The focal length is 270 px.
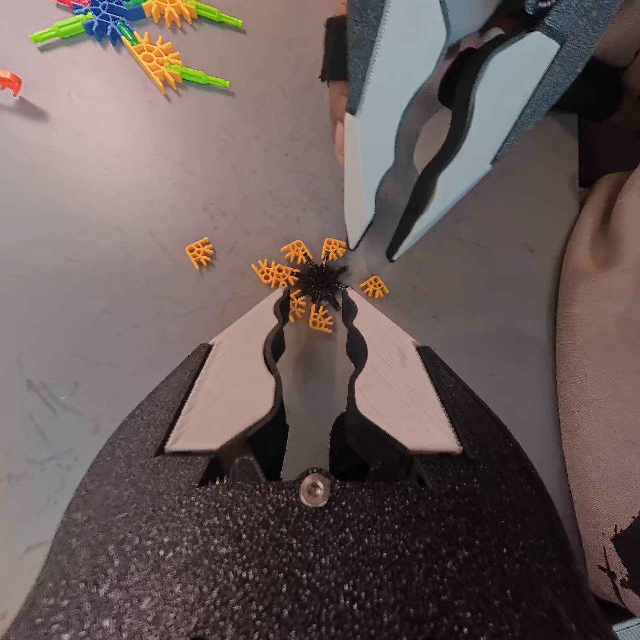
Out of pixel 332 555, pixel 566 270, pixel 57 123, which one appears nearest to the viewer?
pixel 332 555

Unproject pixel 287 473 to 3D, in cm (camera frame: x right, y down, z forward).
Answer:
(-1.8, 8.6, 15.0)

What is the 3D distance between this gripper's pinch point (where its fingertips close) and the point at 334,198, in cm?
7.6

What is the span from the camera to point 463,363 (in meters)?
0.184

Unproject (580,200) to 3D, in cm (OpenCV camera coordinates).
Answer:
(23.3, -10.7, 24.1)

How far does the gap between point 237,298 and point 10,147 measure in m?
0.145

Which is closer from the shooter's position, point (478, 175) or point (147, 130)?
point (478, 175)

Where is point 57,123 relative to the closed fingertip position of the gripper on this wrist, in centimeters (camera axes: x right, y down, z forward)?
(-14.9, -9.7, 0.0)

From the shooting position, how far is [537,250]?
0.700 feet

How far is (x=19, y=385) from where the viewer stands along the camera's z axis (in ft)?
0.429

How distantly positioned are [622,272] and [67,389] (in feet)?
1.132

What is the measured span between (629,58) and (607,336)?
24.5cm

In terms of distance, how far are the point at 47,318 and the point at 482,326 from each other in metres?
0.261

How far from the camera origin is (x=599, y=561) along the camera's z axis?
160mm

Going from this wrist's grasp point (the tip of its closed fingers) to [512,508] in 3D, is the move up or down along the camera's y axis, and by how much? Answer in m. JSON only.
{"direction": "down", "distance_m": 0.052}

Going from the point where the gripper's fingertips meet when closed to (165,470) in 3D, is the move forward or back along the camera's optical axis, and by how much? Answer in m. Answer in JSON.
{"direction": "back", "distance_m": 0.094}

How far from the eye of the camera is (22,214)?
0.467ft

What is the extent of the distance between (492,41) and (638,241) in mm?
181

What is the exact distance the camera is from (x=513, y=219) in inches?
8.40

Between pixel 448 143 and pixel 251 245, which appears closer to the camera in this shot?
pixel 448 143

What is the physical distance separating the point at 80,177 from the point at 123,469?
0.172 metres

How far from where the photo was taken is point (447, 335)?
0.185 meters

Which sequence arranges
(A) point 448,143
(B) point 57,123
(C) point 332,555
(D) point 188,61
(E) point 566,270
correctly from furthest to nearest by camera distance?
(E) point 566,270 > (D) point 188,61 > (B) point 57,123 > (A) point 448,143 > (C) point 332,555

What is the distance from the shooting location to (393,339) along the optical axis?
0.099 metres

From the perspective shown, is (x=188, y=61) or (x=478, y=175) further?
(x=188, y=61)

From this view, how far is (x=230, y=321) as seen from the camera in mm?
157

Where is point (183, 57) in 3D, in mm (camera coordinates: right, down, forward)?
(-89, -171, 175)
